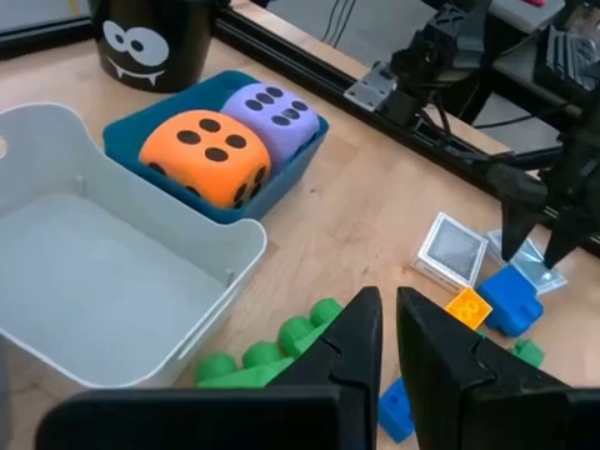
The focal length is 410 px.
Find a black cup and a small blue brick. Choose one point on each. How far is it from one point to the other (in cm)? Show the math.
Black cup: pixel (151, 31), depth ≈ 40.2 cm
Small blue brick: pixel (508, 291), depth ≈ 40.9 cm
Gap across the image ≈ 44.4 cm
Depth gap = 40.9 - 40.2 = 0.7 cm
Total distance = √(gap across the image² + depth gap²) = √(44.4² + 0.7²) = 44.4 cm
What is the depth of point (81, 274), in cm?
28.9
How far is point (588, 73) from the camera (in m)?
0.400
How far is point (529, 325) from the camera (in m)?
0.393
